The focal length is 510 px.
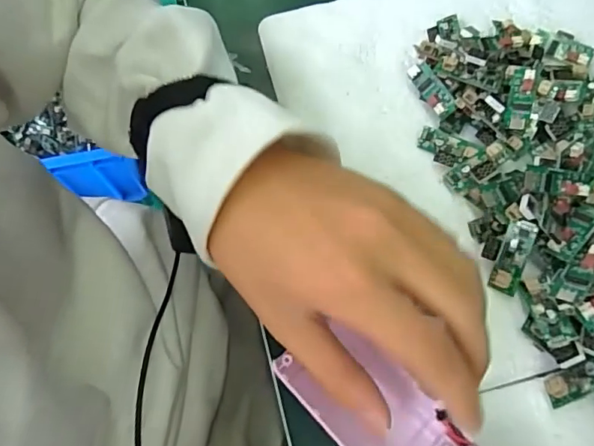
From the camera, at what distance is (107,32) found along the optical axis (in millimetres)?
266

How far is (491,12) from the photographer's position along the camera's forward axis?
345mm

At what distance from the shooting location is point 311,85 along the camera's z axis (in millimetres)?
327

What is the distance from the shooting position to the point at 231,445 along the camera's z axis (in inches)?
15.15

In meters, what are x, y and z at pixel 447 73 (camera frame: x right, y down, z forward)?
(0.093, -0.093, 0.303)

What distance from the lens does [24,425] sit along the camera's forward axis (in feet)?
0.816

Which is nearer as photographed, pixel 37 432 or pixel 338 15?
pixel 37 432

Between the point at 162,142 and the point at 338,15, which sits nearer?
the point at 162,142

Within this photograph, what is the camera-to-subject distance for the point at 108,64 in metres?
0.265

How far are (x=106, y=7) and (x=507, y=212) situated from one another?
0.831 ft

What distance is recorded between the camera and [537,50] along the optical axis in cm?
31.5

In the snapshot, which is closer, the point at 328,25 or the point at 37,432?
the point at 37,432

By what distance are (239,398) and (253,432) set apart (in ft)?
0.083

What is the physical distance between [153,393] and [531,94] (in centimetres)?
30.0

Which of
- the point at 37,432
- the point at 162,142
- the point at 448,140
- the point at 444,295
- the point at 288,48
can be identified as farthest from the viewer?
the point at 288,48

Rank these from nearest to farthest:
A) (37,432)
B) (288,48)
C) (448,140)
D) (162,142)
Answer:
(162,142) → (37,432) → (448,140) → (288,48)

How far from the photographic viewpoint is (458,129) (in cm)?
30.9

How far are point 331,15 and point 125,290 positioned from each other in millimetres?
244

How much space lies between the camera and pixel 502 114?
293 millimetres

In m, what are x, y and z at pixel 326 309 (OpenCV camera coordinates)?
(0.012, 0.031, 0.199)

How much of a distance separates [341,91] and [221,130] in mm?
126

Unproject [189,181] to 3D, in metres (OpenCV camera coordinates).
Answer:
(-0.048, -0.020, 0.225)

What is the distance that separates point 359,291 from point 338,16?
234 millimetres
